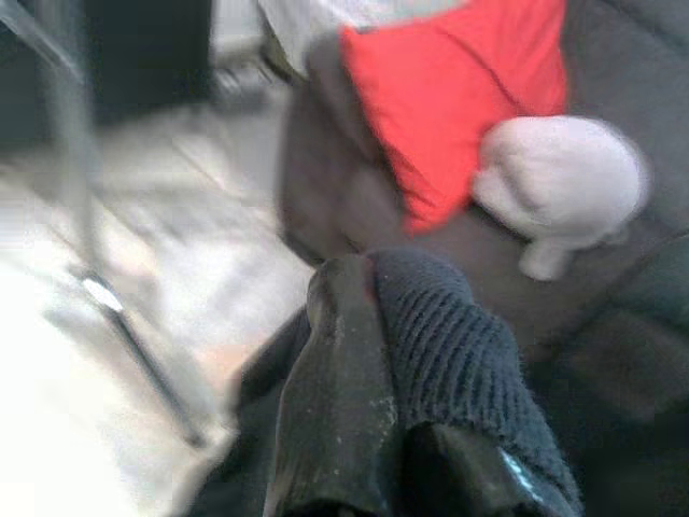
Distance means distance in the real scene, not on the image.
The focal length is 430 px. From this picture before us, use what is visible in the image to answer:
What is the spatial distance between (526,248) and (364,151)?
0.330 m

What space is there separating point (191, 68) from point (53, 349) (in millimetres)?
628

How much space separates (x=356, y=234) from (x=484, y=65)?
383 mm

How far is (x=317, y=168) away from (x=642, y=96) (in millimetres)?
716

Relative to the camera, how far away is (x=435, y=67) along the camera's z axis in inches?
27.27

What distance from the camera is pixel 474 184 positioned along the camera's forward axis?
0.724m

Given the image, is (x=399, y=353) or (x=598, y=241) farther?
(x=598, y=241)

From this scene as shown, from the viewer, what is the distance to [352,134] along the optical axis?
77.6 cm

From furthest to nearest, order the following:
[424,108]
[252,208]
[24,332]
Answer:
[252,208]
[24,332]
[424,108]

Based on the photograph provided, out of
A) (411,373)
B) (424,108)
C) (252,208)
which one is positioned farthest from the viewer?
(252,208)

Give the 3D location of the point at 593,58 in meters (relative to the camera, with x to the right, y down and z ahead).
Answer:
(0.552, -0.443, 0.954)

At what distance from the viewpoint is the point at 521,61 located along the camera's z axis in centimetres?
82.4

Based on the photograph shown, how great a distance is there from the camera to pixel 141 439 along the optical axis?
76.0 cm

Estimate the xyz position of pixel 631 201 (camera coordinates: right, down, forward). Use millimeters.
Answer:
(447, -90, 672)

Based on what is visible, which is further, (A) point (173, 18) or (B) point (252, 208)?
(B) point (252, 208)

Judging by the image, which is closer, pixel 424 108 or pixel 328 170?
pixel 424 108

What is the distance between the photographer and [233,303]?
0.966 metres

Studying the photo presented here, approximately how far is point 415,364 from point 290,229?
982 millimetres

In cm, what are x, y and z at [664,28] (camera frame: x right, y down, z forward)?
(68.8, -49.5, 93.1)

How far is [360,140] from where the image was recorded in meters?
0.774

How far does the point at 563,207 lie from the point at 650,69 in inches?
20.41

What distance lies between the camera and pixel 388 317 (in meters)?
0.068

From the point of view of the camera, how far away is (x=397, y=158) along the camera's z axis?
711mm
